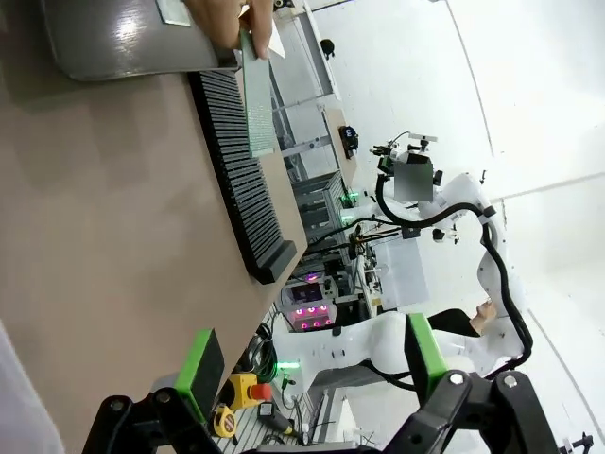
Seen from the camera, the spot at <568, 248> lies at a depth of 3.9 m.
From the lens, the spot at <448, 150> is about 3.9 m away.
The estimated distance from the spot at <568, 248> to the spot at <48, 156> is 5.4 m.
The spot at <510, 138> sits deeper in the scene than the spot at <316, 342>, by 2.8 m.
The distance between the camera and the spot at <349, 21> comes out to 3.7 m.
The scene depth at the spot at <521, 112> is 3.5 m.
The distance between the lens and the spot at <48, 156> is 0.3 m.
